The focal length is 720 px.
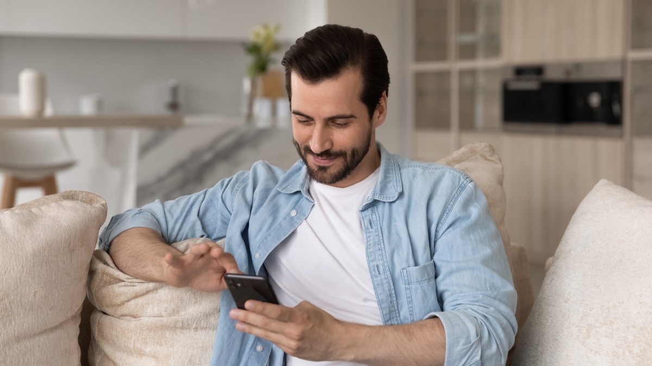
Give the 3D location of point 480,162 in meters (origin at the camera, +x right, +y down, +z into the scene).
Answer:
(0.40, -0.05, 1.84)

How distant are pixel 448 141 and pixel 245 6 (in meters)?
1.93

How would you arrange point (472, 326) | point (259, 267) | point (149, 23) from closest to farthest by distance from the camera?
point (472, 326) < point (259, 267) < point (149, 23)

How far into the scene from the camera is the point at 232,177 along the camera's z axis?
1638mm

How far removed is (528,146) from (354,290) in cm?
336

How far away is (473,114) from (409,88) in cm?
69

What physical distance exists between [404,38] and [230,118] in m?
1.54

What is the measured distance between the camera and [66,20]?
524 centimetres

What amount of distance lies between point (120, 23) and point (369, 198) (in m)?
4.42

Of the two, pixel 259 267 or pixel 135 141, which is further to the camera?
pixel 135 141

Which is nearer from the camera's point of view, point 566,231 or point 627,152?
point 566,231

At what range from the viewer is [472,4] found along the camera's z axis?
198 inches

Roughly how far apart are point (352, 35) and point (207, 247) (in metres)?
0.52

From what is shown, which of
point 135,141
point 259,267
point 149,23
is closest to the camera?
point 259,267

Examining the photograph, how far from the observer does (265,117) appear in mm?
4254

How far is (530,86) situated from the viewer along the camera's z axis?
4.54 metres

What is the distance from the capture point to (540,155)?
4480 millimetres

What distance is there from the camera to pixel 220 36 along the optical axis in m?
5.68

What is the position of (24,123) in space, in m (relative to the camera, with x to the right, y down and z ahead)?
(-1.40, -0.28, 3.32)

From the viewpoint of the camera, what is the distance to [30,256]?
1.27 metres

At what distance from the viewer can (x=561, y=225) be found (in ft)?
14.2

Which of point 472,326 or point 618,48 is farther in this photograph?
point 618,48

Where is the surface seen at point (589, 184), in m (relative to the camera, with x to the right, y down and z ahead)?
(1.53, 0.01, 4.17)
